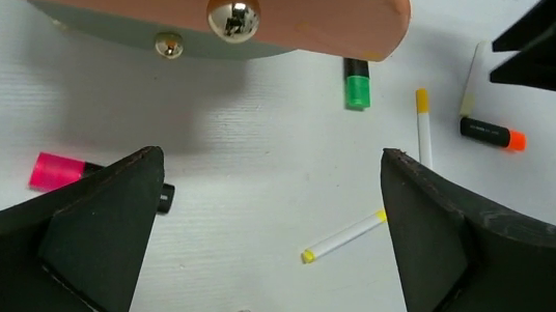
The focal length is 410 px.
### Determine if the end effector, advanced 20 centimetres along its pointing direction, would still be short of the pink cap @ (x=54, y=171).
no

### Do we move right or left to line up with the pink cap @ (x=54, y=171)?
left

